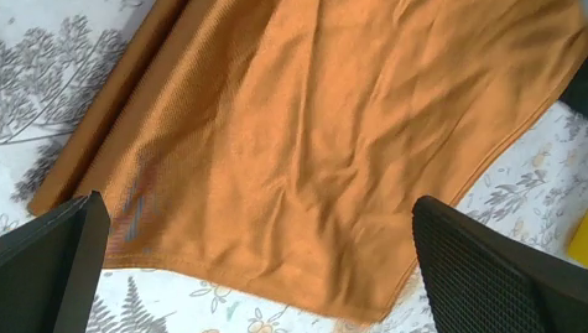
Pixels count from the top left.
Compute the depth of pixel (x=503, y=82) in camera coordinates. About 323 mm
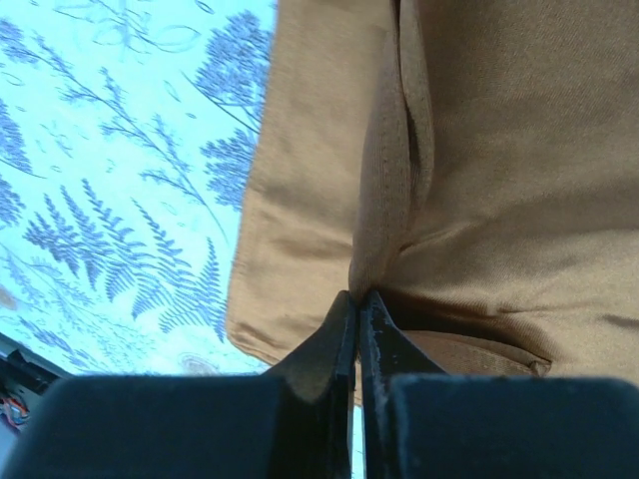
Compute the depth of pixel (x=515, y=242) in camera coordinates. About 139 mm
